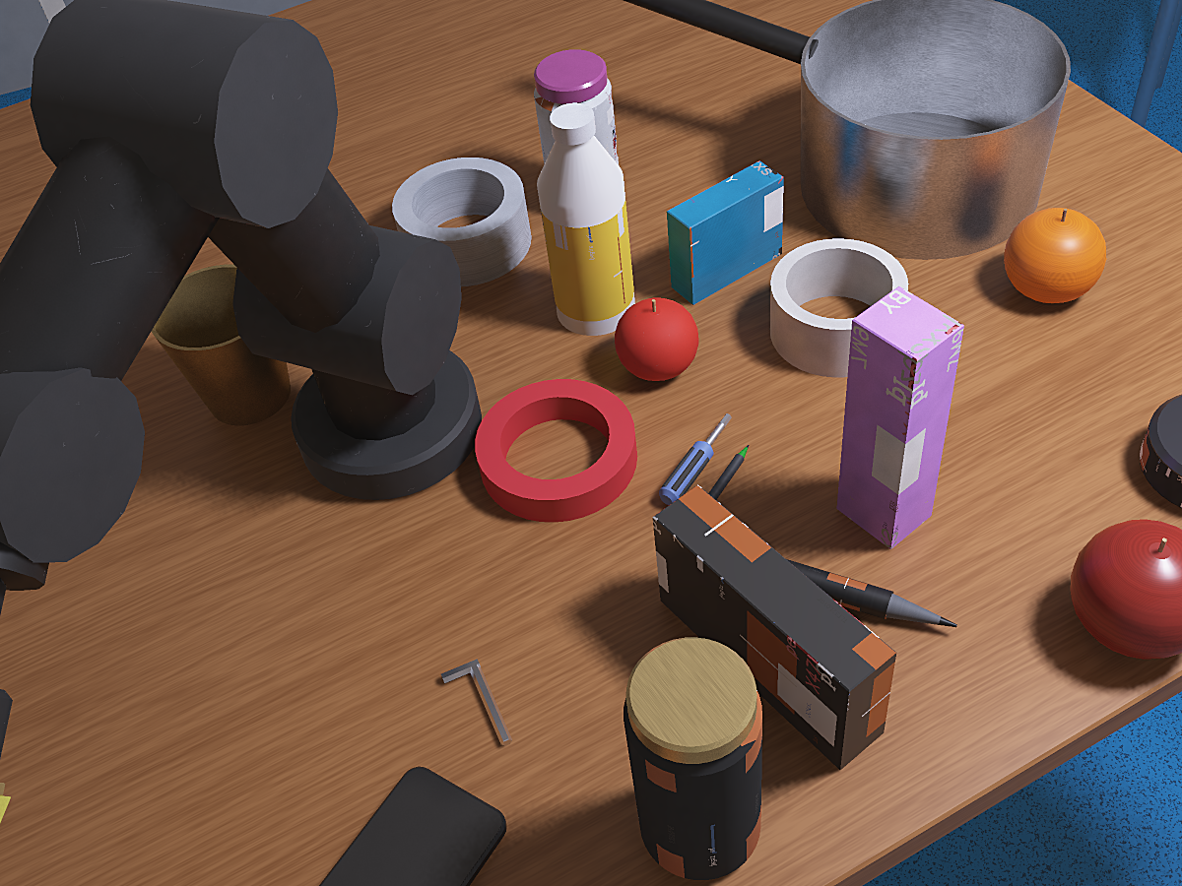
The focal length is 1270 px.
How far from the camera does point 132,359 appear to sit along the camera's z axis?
2.174ft

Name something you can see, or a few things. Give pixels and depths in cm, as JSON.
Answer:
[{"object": "box", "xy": [896, 413], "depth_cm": 73.1}, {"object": "hex key", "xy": [485, 696], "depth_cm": 77.0}]

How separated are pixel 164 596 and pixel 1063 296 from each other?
66.5cm

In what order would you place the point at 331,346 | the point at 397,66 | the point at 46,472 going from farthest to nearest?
the point at 397,66 > the point at 331,346 > the point at 46,472

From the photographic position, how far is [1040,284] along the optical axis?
91.9 cm

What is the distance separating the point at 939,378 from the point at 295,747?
43.7 centimetres

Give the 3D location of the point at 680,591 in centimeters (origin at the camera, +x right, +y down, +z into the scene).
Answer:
(5.4, 9.0, 77.2)

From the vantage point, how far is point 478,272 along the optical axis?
1018 millimetres

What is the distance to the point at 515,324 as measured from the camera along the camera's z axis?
3.256ft

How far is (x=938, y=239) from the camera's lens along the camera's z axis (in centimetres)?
98.0

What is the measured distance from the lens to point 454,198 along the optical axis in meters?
1.073

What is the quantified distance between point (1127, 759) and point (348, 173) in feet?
4.073

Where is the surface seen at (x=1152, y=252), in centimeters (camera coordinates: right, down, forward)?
(43.2, -14.6, 97.8)

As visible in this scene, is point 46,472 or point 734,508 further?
point 734,508

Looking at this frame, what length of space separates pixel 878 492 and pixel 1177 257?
366mm

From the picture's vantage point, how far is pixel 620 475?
2.815 feet

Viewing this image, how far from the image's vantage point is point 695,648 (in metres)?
0.614

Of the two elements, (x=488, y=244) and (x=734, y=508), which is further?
(x=488, y=244)
